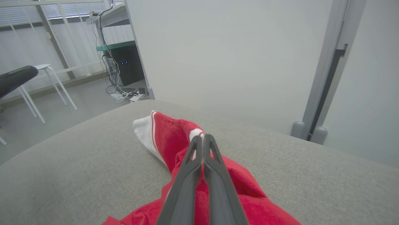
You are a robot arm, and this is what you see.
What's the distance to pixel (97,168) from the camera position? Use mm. Roughly 273 mm
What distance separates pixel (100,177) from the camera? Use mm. Roughly 253 mm
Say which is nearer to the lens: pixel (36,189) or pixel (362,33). Pixel (36,189)
